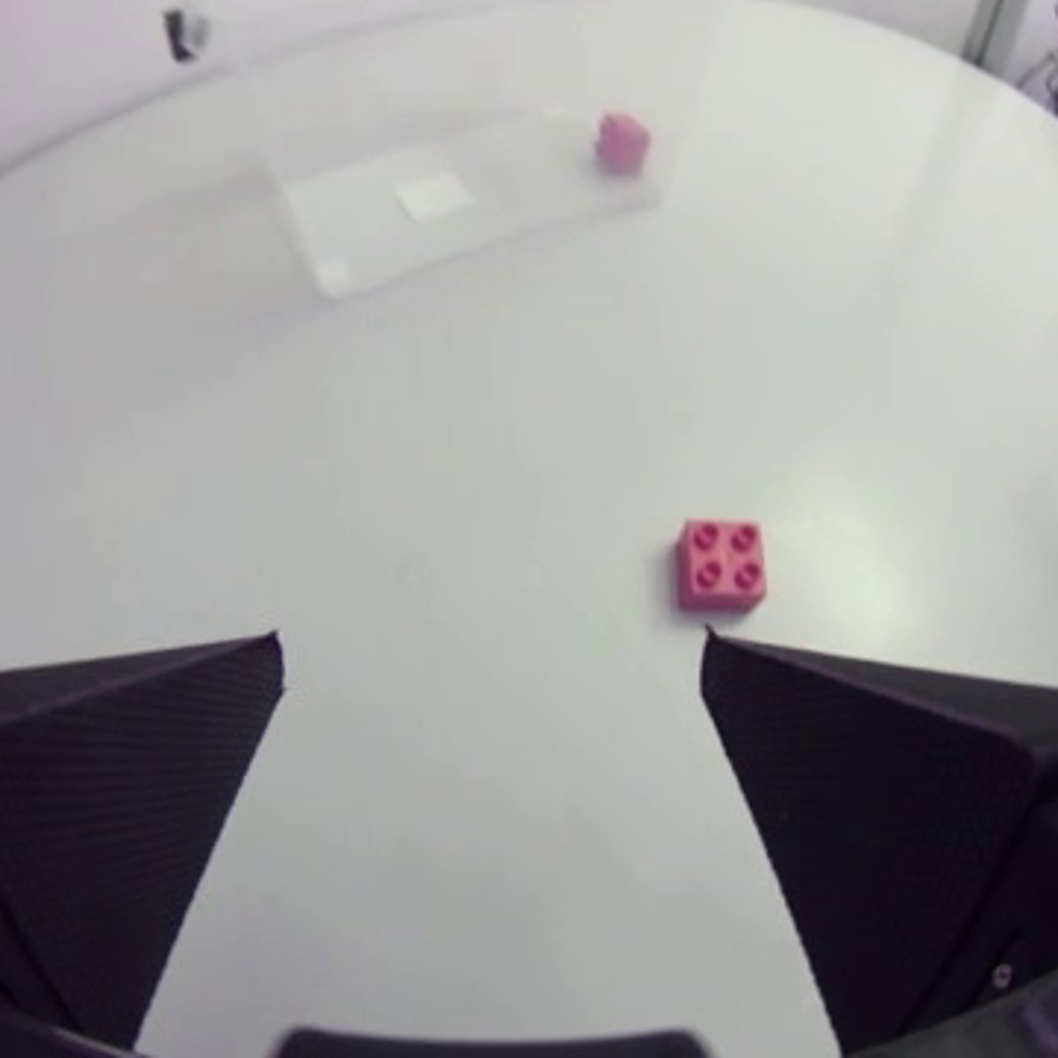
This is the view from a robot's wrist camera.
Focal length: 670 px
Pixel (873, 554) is 0.0cm above the table.
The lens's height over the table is 24.8cm.
